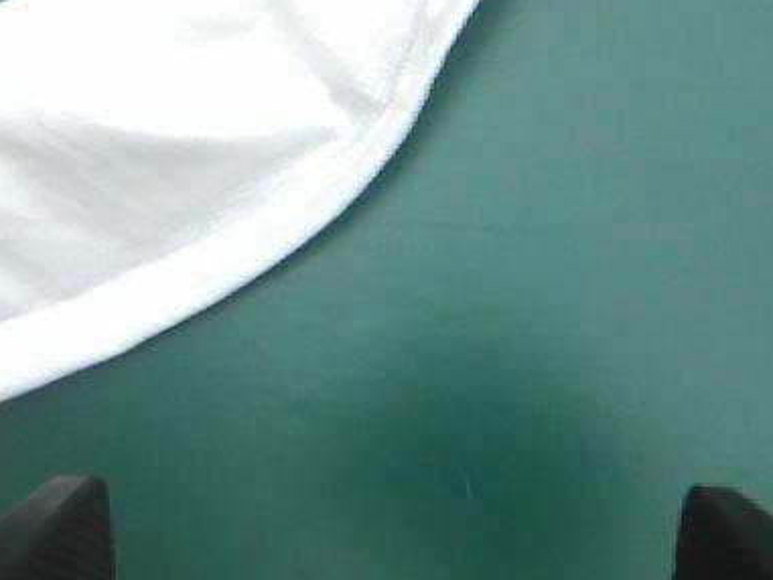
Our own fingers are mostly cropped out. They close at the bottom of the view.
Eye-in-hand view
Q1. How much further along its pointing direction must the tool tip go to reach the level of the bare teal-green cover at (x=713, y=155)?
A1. ~14.2 centimetres.

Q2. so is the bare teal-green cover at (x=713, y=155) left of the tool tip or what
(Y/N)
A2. N.

